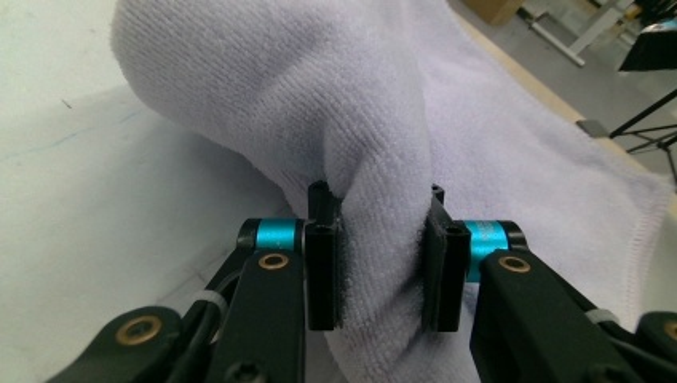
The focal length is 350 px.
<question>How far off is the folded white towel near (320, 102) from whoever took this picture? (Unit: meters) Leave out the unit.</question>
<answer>0.078</answer>
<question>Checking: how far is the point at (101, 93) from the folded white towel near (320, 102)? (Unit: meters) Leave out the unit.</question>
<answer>0.092</answer>
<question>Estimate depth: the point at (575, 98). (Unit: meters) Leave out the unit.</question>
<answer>2.177</answer>
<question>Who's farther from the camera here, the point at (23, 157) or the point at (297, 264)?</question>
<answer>point at (23, 157)</answer>
